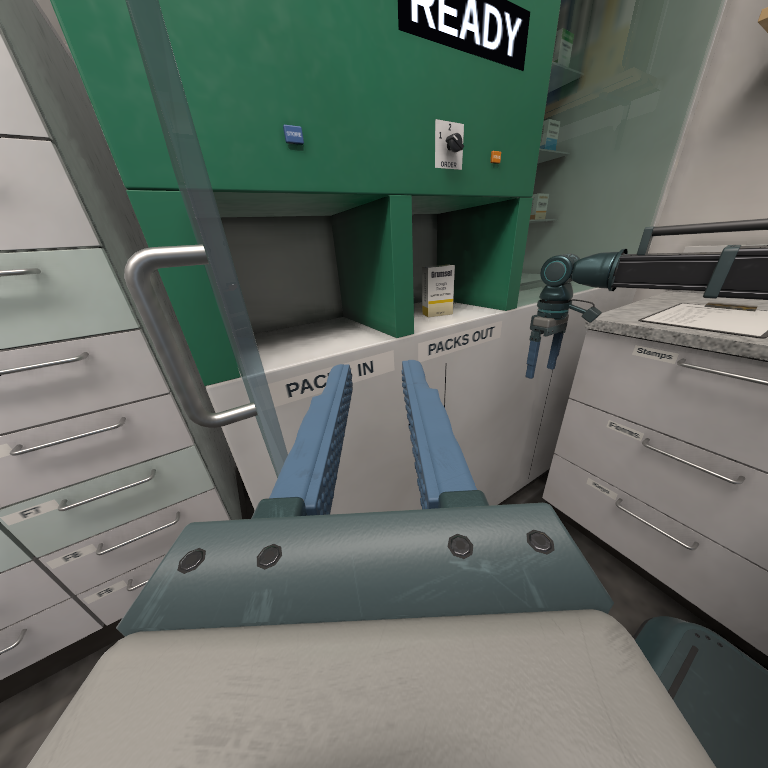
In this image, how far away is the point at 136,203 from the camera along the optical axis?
0.345m

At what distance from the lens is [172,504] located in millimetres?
821

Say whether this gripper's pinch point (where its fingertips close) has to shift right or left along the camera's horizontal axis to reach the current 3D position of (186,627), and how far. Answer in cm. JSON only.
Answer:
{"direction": "left", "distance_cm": 2.8}

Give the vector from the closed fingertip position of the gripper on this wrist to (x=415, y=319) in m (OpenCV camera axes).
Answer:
(0.092, -0.174, 0.598)

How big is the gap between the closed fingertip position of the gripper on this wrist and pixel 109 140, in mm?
440

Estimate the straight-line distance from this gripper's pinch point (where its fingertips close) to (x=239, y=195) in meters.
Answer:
0.427

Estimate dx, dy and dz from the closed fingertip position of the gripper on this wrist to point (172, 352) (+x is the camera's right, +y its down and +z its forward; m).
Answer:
(-0.116, -0.012, -0.012)

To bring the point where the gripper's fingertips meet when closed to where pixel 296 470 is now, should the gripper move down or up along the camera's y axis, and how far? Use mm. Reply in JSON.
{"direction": "down", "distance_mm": 33}

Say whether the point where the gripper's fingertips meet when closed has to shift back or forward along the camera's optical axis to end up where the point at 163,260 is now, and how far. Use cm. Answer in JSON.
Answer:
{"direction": "back", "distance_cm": 2.7}

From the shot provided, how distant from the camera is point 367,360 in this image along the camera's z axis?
23.68 inches

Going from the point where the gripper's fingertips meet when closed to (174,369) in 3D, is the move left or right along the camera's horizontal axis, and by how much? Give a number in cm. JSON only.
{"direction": "left", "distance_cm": 11.7}

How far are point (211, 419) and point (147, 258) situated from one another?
0.096m

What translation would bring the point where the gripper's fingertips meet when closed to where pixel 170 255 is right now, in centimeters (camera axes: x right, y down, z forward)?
(-10.5, -6.0, -2.7)

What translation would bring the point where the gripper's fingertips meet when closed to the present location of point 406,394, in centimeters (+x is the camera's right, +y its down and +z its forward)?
(1.5, 1.1, -3.4)

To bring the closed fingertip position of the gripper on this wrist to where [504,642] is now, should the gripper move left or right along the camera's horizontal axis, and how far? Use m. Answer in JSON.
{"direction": "right", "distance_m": 0.022}

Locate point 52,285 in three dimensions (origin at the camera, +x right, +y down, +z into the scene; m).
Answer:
(-0.658, -0.195, 0.547)

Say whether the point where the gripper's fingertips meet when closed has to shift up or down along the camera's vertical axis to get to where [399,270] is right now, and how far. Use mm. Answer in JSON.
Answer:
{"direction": "up", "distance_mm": 227}

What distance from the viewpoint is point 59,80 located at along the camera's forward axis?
0.634m

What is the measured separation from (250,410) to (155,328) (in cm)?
7.1

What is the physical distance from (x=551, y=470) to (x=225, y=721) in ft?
4.325
